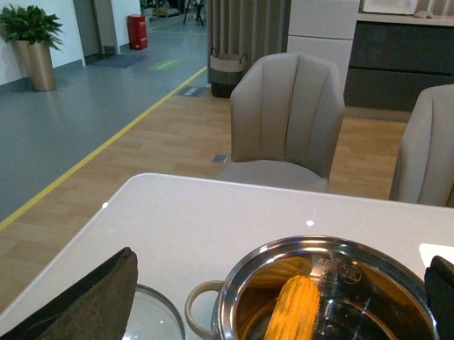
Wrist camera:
the corn near column 288, row 334 axial distance ahead of gripper: 0.168 m
wrist cam up-down from the tool axis to the corn near column 288, row 334: down: 0.250 m
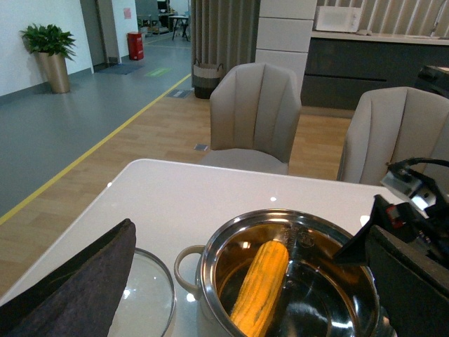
the corn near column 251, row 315 axial distance ahead of gripper: 0.130 m
wrist cam up-down from the tool axis to the pot near column 327, row 298: down: 0.305 m
